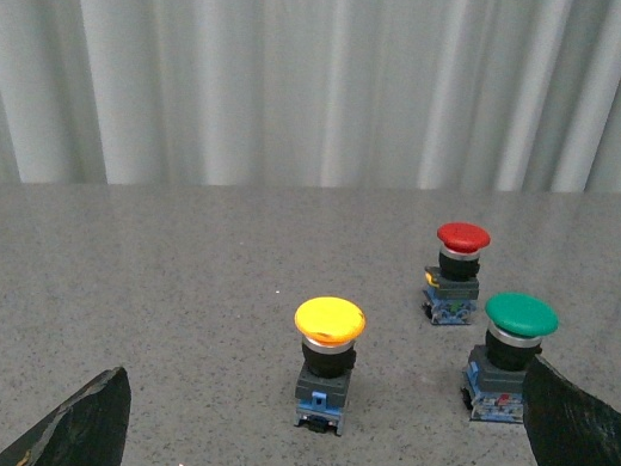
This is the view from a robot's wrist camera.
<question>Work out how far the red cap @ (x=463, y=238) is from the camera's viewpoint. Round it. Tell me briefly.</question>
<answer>14 inches or so.</answer>
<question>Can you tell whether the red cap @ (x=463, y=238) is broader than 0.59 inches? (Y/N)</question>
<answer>Y</answer>
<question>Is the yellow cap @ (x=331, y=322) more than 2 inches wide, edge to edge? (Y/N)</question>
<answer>N</answer>
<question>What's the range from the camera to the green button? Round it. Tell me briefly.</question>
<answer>11 inches or so.</answer>
